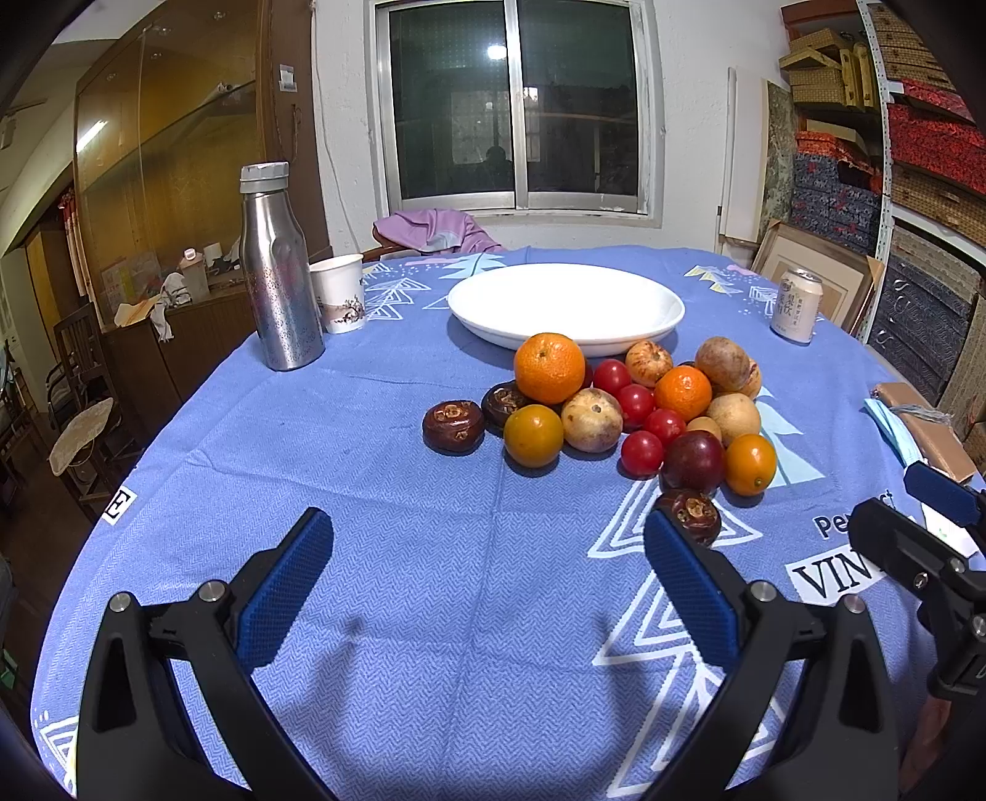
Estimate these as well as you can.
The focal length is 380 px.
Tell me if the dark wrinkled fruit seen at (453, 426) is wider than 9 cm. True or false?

False

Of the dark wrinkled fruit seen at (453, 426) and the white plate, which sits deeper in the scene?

The white plate

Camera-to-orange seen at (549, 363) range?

23.1 cm

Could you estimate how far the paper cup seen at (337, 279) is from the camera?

38.5 cm

